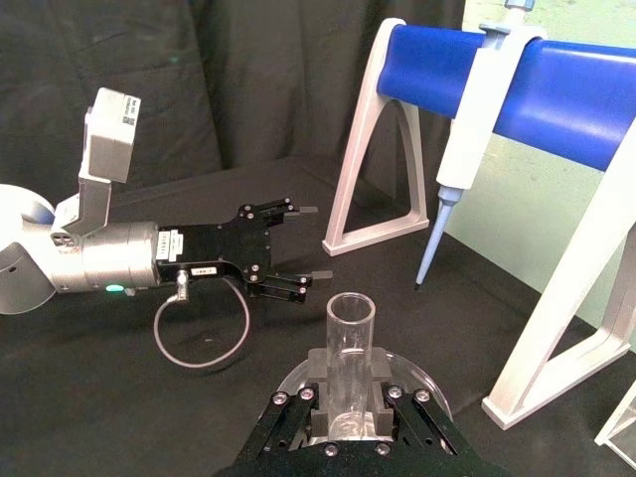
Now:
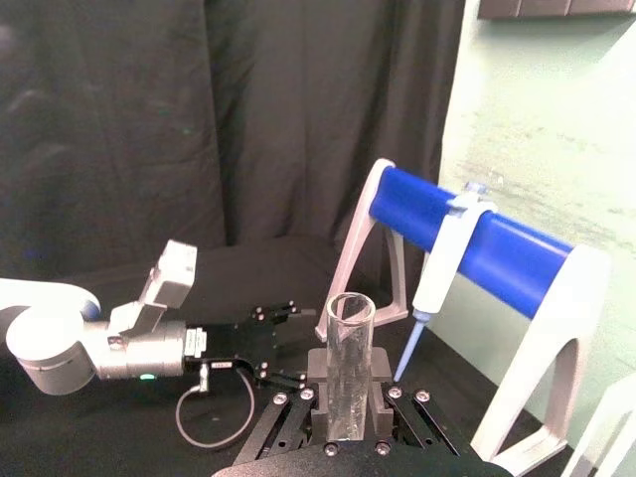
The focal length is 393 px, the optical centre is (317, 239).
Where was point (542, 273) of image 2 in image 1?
[621, 103]
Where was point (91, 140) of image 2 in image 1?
[46, 42]
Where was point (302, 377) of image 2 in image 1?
[302, 280]
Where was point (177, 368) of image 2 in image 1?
[148, 276]
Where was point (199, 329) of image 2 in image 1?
[174, 231]
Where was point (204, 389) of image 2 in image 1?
[182, 297]
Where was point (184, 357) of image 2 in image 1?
[155, 261]
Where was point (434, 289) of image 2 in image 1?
[465, 157]
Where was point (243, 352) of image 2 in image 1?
[229, 254]
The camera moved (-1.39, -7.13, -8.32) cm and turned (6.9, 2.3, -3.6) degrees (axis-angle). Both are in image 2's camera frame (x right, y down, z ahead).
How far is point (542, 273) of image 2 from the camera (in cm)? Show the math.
In image 1: (621, 103)
Lens distortion: small
Corrected for the turn = (621, 103) rotated by (-6.9, -2.3, 3.6) degrees = (594, 175)
Parallax in y = 175 - 273 = -98 px
Pixels from centre = 175 - 239 = -64 px
Depth = (focal length · move down - pixels from centre · move ahead) / parallax = (393 · (-7.13) - (-64) · (-8.32)) / (-98) = (-2802.09 - 532.48) / (-98) = -3334.57 / (-98) = 34.0 cm
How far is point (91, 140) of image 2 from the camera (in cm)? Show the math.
In image 1: (46, 42)
Lens distortion: small
Corrected for the turn = (46, 42) rotated by (-6.9, -2.3, 3.6) degrees = (49, 77)
Parallax in y = 77 - 140 = -63 px
Pixels from centre = 77 - 239 = -162 px
Depth = (focal length · move down - pixels from centre · move ahead) / parallax = (393 · (-7.13) - (-162) · (-8.32)) / (-63) = (-2802.09 - 1347.84) / (-63) = -4149.93 / (-63) = 65.9 cm
